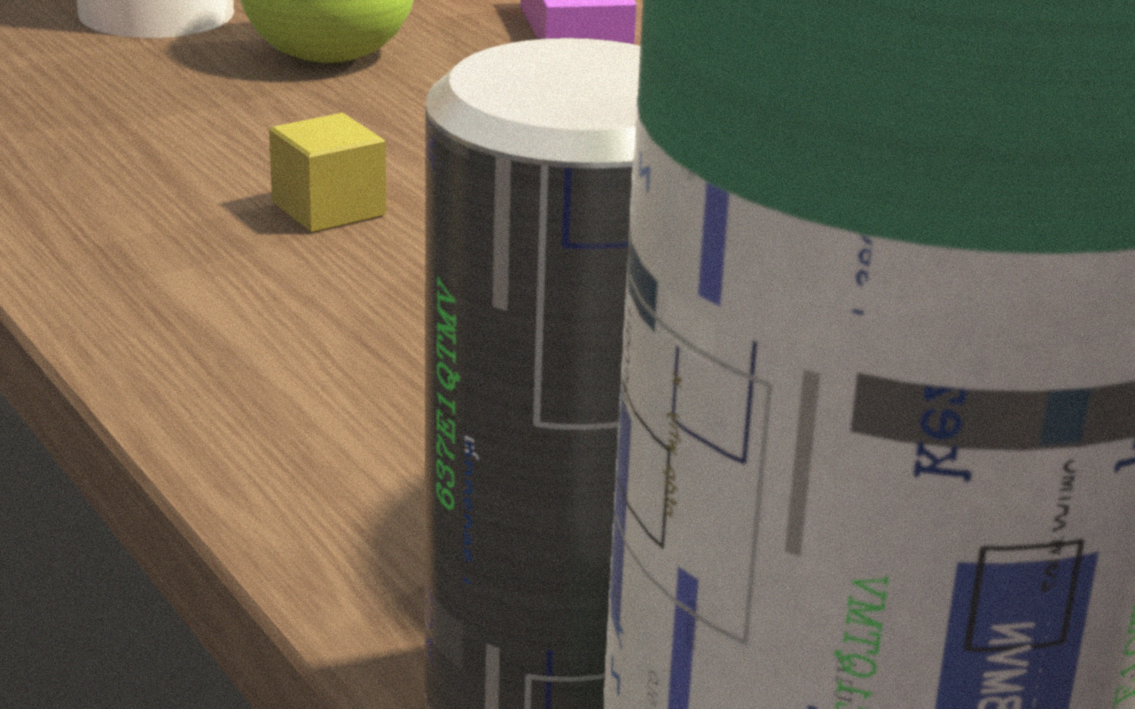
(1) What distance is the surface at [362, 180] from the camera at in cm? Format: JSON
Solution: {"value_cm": 60.2}
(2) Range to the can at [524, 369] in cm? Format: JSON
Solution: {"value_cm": 33.7}
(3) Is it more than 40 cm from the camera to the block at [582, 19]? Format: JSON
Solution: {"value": true}
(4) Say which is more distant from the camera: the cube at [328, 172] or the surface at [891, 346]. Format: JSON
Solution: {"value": "cube at [328, 172]"}
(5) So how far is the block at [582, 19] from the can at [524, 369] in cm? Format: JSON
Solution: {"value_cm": 43.0}
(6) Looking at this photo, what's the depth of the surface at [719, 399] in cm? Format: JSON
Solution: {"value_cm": 25.8}
